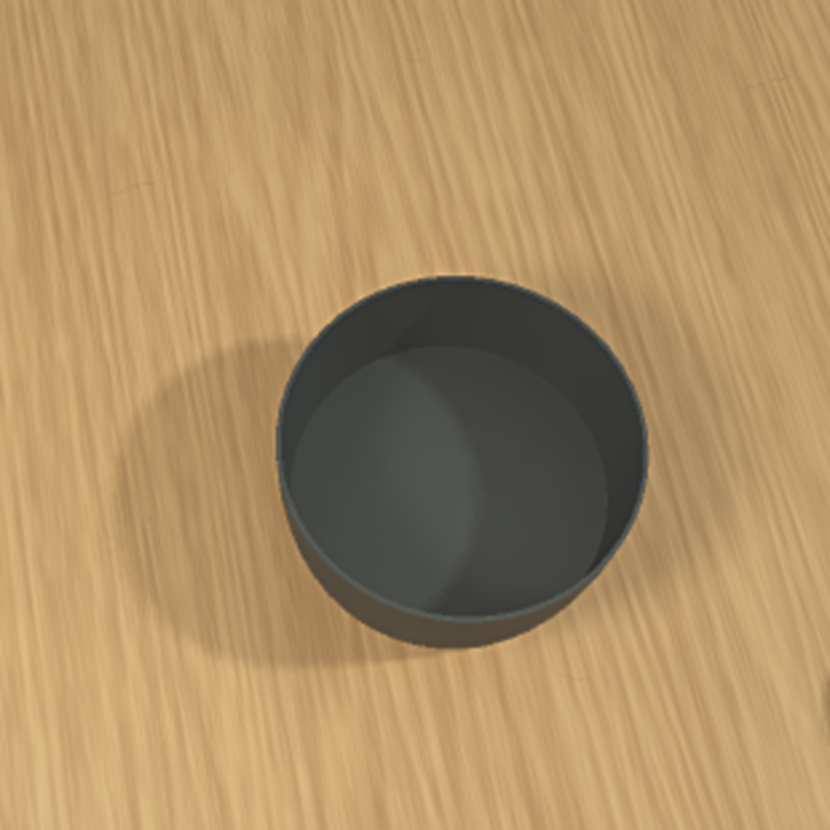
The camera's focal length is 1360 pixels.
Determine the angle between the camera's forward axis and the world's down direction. 23°
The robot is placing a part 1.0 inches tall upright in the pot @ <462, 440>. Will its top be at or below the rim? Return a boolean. true
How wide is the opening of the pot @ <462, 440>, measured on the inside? 4.2 inches
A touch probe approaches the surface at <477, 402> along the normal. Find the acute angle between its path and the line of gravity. 0°
